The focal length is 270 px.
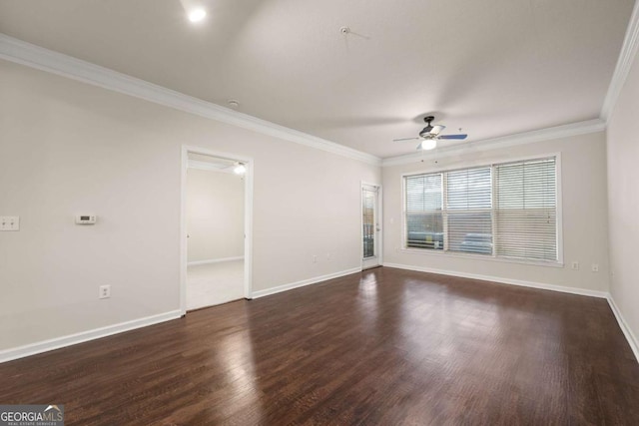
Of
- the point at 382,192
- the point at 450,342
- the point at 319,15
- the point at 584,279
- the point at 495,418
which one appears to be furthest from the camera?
the point at 382,192

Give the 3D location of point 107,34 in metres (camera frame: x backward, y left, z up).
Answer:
(-2.31, 1.80, 1.52)

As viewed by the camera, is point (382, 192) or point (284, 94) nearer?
point (284, 94)

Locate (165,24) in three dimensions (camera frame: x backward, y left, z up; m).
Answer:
(-2.19, 1.24, 1.52)

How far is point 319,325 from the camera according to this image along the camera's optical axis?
317 centimetres

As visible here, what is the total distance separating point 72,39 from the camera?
2377 mm

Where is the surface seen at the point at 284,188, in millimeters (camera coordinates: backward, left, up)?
(-4688, 611, 430)

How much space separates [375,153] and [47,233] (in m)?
5.70

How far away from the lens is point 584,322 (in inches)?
128

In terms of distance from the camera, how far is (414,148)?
5.88 m

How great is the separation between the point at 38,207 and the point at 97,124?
3.21ft

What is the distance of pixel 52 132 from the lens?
8.56 ft

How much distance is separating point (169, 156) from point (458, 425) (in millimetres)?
3777

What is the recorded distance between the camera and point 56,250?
103 inches

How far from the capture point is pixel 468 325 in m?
3.17

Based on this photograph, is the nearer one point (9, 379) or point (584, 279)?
point (9, 379)

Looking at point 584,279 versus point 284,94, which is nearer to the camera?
point 284,94

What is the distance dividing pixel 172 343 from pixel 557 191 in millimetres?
6089

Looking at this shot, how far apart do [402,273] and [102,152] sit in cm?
550

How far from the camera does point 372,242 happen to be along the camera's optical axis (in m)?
6.85

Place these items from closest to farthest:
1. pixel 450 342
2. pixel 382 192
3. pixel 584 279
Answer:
pixel 450 342 < pixel 584 279 < pixel 382 192

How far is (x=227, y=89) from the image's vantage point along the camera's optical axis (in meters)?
3.28

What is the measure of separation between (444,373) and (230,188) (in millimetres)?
7325
